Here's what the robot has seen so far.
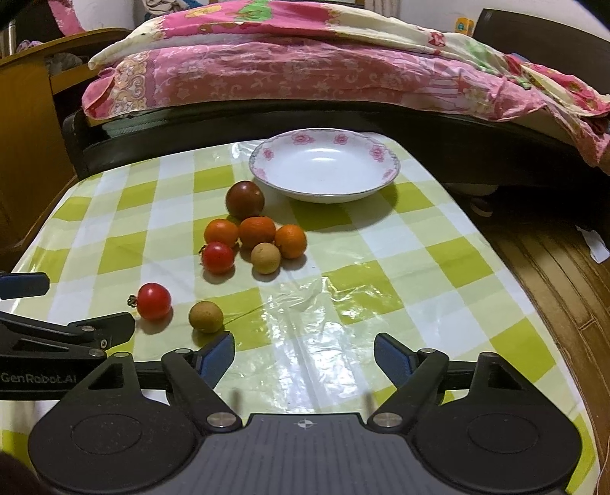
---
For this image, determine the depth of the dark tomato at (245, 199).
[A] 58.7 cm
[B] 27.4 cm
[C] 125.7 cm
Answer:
[B]
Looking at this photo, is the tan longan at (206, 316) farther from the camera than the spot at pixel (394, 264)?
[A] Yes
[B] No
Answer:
[B]
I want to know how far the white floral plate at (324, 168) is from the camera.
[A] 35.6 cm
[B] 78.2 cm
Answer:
[A]
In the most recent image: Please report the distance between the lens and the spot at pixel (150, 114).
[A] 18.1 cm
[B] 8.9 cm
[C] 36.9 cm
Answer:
[C]
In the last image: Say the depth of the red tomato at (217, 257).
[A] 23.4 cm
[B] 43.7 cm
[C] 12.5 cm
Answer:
[A]
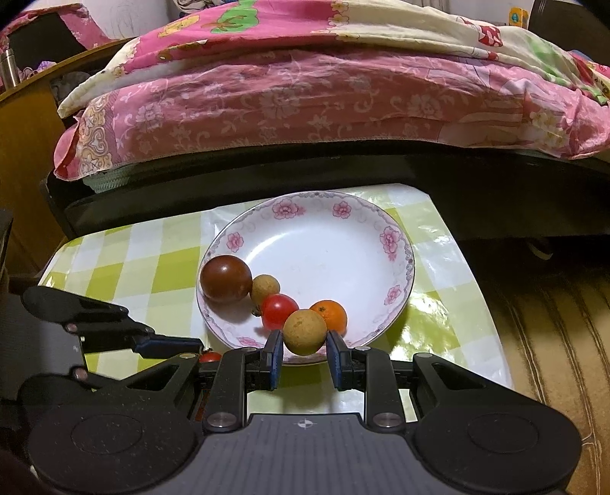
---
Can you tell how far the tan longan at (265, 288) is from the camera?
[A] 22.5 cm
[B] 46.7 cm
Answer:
[A]
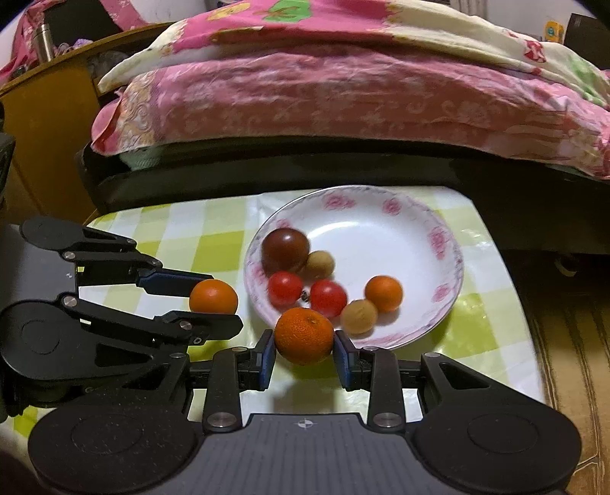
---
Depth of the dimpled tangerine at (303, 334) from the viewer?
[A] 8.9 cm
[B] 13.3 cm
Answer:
[B]
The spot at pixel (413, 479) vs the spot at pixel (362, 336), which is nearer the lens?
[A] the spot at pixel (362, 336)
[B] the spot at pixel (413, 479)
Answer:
[B]
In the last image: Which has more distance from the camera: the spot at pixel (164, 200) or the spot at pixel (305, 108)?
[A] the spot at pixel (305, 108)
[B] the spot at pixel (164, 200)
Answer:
[B]
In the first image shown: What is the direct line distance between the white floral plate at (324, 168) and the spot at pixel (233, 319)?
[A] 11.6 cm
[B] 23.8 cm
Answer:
[B]
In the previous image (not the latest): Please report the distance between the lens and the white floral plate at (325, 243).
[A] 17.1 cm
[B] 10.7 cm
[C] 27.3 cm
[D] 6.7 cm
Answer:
[C]
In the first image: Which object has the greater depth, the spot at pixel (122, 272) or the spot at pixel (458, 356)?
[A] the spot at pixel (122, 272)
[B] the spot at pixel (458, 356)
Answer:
[A]
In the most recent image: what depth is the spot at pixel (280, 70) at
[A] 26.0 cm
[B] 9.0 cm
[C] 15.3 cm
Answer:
[A]
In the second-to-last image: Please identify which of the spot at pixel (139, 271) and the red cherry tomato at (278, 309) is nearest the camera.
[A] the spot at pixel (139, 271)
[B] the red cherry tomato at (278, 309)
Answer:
[B]
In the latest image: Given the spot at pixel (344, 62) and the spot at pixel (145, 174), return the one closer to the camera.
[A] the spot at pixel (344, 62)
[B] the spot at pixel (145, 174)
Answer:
[A]
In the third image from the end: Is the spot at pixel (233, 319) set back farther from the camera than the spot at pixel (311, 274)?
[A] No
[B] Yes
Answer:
[A]
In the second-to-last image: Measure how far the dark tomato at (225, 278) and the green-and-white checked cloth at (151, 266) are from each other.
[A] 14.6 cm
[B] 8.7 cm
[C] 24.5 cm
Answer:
[A]
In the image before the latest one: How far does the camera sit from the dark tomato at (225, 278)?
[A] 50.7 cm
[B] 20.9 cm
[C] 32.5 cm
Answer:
[B]
